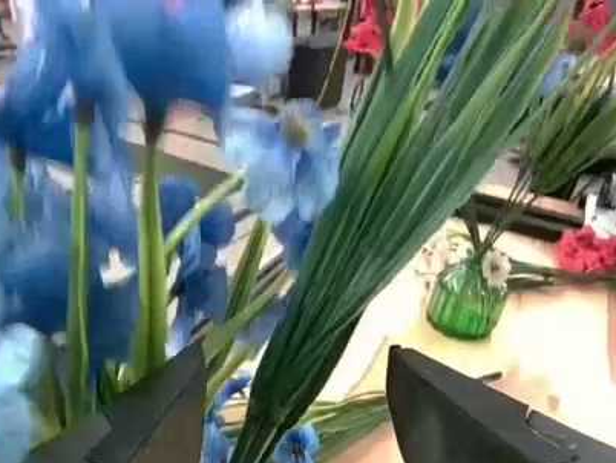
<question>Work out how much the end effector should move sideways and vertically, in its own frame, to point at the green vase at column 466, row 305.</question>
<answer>right 19.3 cm, then down 13.0 cm</answer>
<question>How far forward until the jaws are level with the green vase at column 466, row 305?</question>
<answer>34.3 cm</answer>
